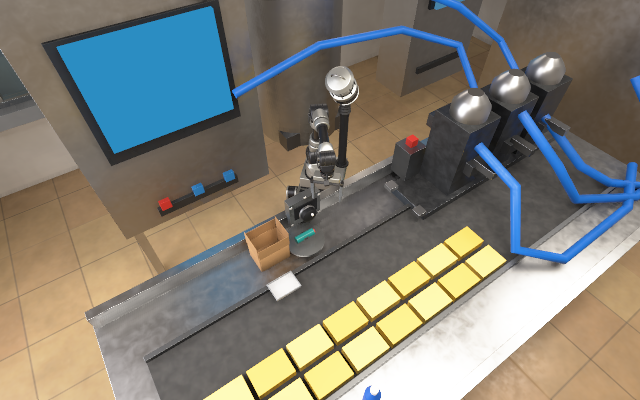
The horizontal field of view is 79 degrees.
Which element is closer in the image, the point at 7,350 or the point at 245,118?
the point at 245,118

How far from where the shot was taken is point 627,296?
9.606 feet

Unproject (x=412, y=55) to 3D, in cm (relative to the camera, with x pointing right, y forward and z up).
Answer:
(69.7, 291.8, 108.9)

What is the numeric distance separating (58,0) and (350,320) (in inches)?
67.56

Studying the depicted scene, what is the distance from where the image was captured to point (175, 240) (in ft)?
10.724

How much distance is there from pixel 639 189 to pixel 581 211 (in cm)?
43.1

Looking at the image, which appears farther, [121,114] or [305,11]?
[305,11]

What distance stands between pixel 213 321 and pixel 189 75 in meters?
1.155

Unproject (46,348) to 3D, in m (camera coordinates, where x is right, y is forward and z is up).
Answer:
(-1.894, 2.682, -1.028)

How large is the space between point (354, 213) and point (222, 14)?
125.2 cm

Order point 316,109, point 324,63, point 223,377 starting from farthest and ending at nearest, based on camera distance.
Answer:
point 324,63, point 316,109, point 223,377

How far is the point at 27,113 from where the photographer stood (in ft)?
9.879

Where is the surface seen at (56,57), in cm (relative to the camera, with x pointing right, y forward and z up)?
(-99.7, 146.5, 53.9)

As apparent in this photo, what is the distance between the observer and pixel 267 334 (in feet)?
5.964

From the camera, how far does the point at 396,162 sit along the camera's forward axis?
2375mm

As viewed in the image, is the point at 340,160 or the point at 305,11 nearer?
the point at 305,11

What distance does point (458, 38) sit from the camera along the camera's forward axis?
3.109 meters

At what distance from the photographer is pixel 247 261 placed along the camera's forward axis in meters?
2.090

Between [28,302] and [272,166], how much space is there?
2.244 metres

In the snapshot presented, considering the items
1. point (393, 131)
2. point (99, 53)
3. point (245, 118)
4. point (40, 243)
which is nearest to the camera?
point (99, 53)

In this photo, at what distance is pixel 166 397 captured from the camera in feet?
5.388

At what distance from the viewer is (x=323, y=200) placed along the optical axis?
2.267 meters

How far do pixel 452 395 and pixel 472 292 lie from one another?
52.6cm
